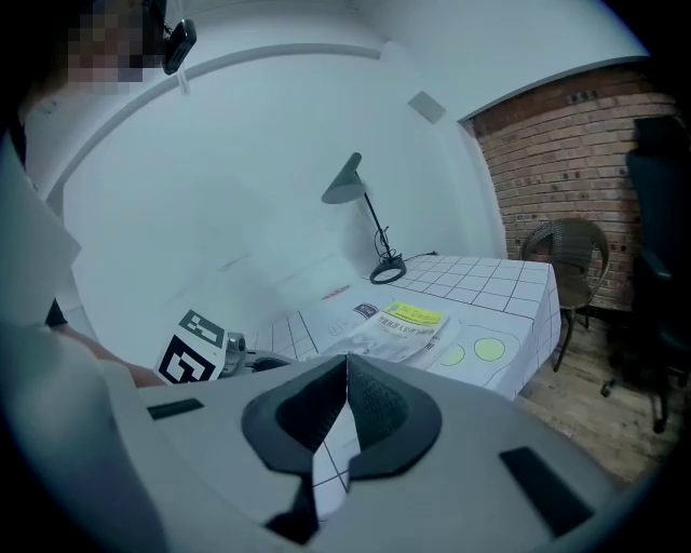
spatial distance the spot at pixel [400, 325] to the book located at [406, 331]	2.1 centimeters
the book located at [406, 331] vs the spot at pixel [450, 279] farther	The spot at pixel [450, 279]
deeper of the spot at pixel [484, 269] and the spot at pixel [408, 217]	The spot at pixel [408, 217]
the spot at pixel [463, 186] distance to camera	89.6 centimeters
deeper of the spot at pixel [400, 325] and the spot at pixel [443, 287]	The spot at pixel [443, 287]
